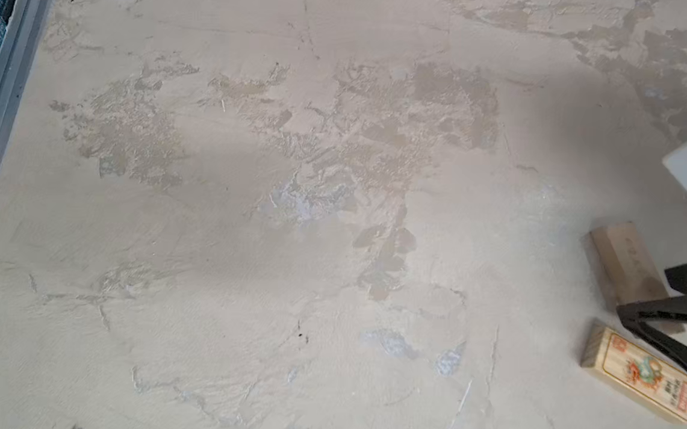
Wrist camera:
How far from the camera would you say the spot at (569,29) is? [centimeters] 41.8
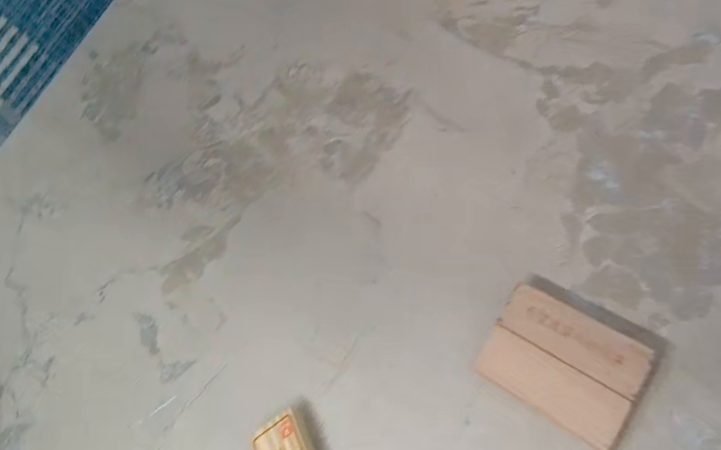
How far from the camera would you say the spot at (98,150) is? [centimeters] 56.5
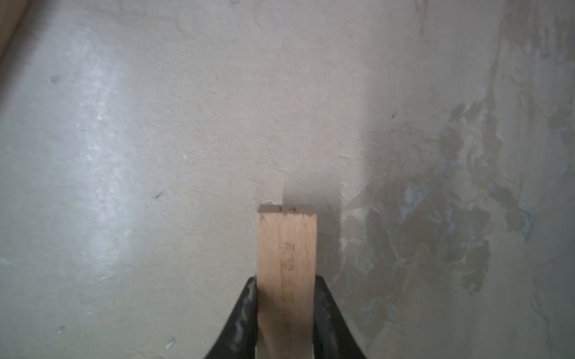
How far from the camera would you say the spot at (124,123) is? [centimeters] 9.9
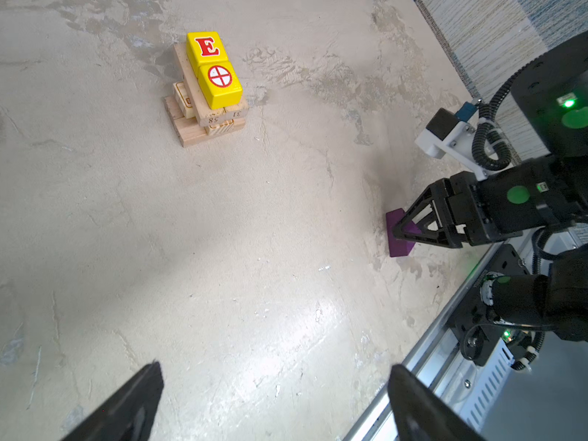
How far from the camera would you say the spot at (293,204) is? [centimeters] 30.1
